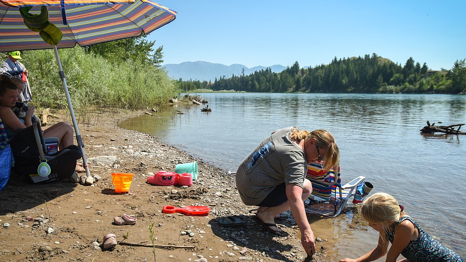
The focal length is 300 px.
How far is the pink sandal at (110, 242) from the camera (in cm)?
339.5
